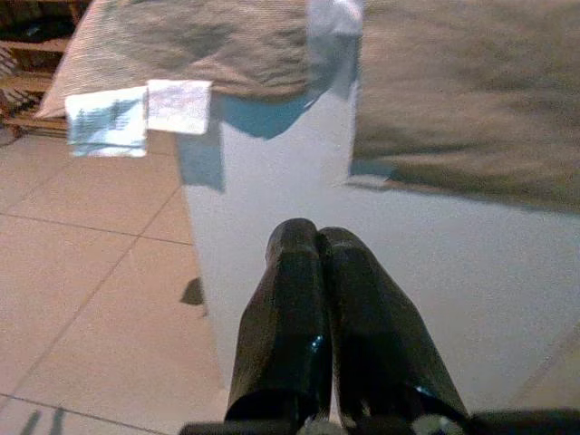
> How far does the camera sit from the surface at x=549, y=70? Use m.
It's 0.297 m away.
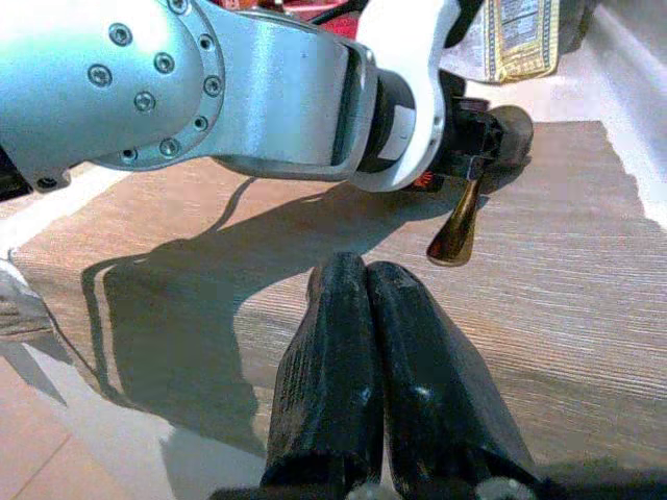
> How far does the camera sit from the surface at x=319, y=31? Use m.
It's 0.139 m away.
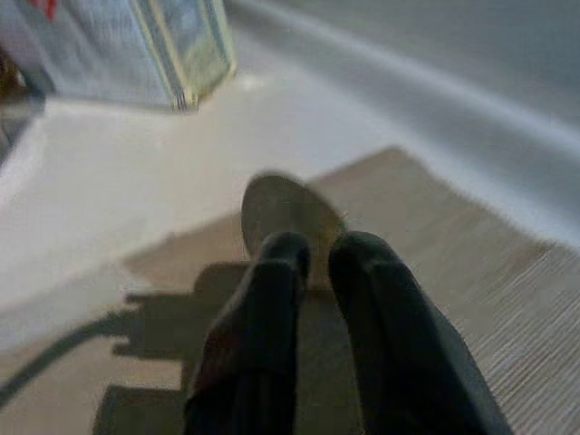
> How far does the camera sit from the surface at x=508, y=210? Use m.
It's 0.162 m away.
